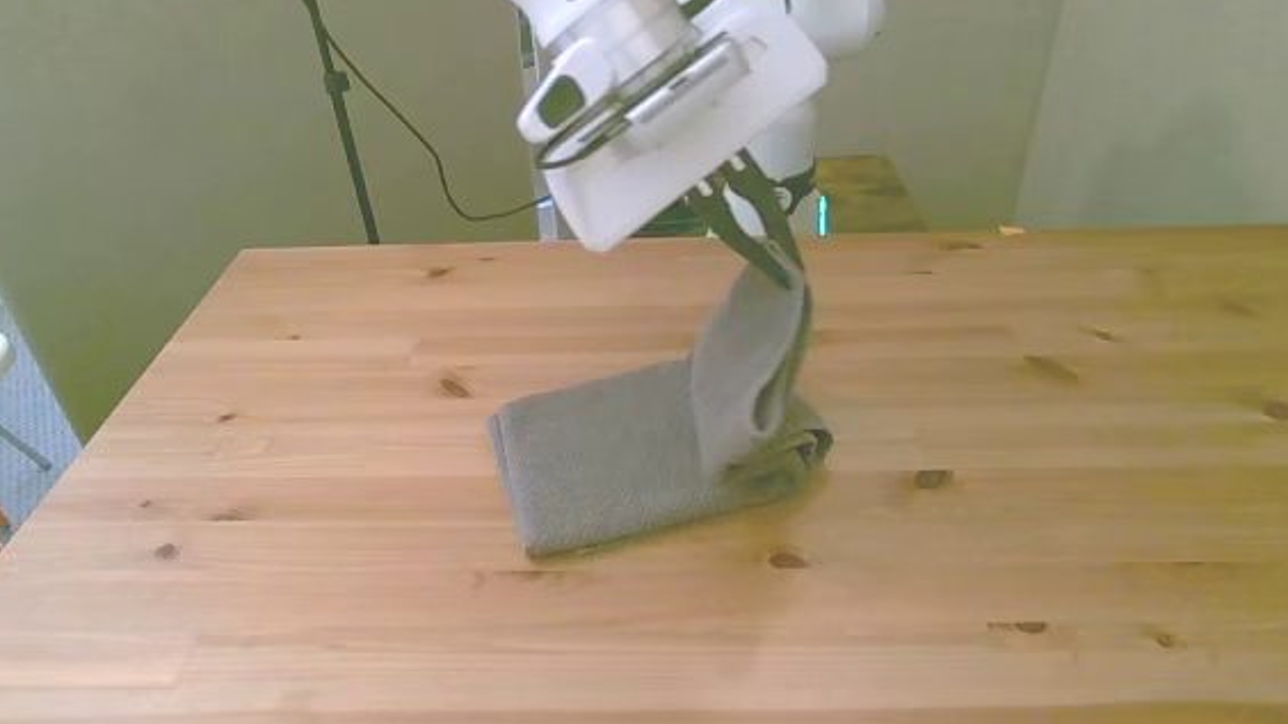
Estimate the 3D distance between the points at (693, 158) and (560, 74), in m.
0.103
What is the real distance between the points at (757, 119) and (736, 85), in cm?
2.6
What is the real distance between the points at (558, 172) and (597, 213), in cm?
3.7
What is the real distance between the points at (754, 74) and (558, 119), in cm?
13.3
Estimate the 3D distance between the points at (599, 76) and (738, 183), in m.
0.122
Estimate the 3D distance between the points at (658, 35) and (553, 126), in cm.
8.5
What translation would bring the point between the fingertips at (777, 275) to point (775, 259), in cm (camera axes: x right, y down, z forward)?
-0.4, -1.1, -1.4
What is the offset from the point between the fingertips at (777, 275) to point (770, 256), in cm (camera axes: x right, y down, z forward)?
-0.7, -1.2, -1.3
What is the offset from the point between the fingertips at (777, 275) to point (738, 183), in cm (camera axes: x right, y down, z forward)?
-3.1, -6.1, -2.9
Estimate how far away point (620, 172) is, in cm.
58.2
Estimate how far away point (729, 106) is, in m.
0.585
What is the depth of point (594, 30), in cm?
53.9
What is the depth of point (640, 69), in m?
0.559
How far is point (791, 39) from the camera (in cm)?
58.2
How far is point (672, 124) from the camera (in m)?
0.581
